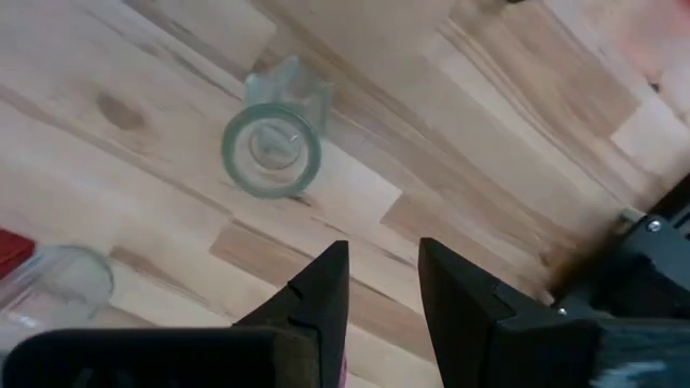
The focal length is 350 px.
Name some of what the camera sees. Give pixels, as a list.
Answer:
- clear vase (273, 146)

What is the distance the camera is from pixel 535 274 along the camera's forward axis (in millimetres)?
329

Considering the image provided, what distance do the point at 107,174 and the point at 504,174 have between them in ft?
1.000

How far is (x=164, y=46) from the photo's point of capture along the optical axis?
0.741 feet

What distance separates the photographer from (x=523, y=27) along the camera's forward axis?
9.60 inches

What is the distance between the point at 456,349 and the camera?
0.249ft

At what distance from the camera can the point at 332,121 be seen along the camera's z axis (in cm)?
25.5

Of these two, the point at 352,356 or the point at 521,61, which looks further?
the point at 352,356

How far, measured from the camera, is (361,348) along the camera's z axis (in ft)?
1.122

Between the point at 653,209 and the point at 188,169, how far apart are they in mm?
397

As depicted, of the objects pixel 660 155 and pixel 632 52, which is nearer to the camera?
pixel 632 52

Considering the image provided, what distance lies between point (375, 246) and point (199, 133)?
164 millimetres

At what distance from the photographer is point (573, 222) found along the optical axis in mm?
311

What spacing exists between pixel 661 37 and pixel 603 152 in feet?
0.293

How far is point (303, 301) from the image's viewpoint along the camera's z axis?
0.066m

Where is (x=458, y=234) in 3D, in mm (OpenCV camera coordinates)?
(92, 34, 303)

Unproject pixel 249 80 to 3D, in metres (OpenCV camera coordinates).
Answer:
(-0.070, -0.078, 0.239)
